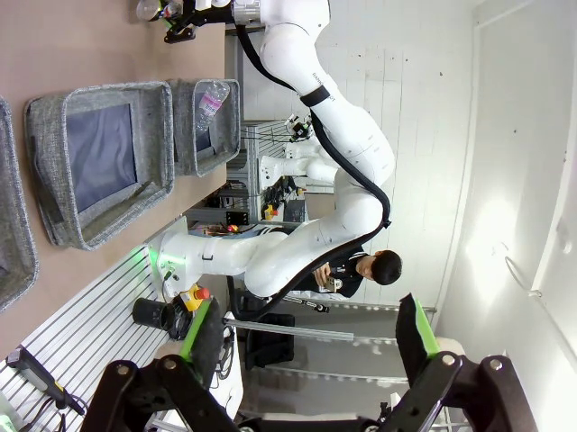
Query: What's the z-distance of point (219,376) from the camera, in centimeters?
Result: about 119.4 cm
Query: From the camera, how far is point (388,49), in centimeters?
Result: about 286.3 cm
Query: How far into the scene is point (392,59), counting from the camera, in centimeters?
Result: about 289.5 cm
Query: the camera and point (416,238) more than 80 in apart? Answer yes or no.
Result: yes
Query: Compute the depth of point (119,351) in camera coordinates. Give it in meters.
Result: about 0.754 m
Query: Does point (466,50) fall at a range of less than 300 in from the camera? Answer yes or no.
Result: yes
